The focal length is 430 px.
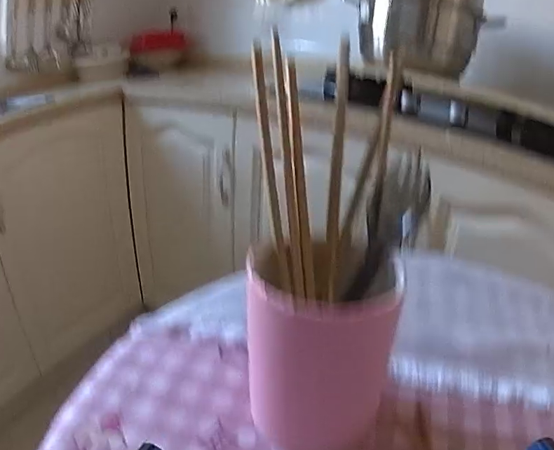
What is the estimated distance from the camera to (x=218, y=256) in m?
1.112

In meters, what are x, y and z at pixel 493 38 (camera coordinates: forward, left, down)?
(1.040, -0.572, -0.567)

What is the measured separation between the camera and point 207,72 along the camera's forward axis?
1340 millimetres

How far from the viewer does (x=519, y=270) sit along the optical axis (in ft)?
2.192

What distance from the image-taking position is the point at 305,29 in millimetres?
1378

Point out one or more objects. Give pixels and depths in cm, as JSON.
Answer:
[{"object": "pink cup", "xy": [324, 357], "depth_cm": 19.1}]

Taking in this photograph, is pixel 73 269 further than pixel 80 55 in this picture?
No

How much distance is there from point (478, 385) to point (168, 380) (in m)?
0.226

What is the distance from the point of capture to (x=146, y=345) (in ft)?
1.031

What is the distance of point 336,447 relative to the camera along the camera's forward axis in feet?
0.727

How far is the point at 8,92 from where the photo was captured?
1.262m

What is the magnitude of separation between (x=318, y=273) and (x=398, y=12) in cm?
81.3

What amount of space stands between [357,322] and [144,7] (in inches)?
72.93

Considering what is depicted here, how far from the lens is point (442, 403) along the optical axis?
10.38 inches

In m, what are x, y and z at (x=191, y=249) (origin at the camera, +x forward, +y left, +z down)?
(1.169, 0.235, 0.062)

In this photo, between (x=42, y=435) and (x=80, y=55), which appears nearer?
(x=42, y=435)

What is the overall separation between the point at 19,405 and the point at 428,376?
3.907 ft
